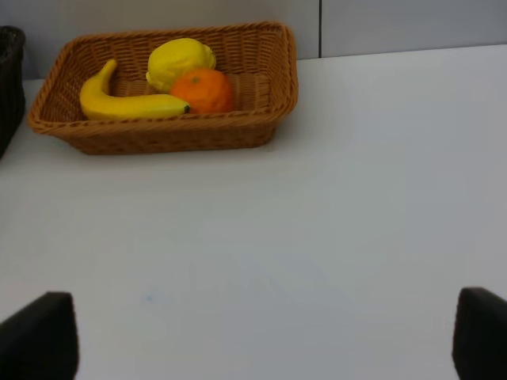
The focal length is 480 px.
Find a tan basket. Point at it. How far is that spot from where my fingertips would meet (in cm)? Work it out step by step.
Where the fingertips would meet: pixel (271, 314), depth ≈ 12.0 cm
Tan basket: pixel (198, 135), depth ≈ 53.1 cm
Ahead = object depth − fingertip depth = 53.1 − 12.0 = 41.1 cm
Right of the fingertips ≈ -6.5 cm
Down from the fingertips ≈ -9.4 cm
Straight-line distance = √(ahead² + right² + down²) = √(41.1² + (-6.5)² + (-9.4)²) = 42.7 cm
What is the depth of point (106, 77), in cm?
61.5
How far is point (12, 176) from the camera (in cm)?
57.6
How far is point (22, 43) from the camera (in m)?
0.604
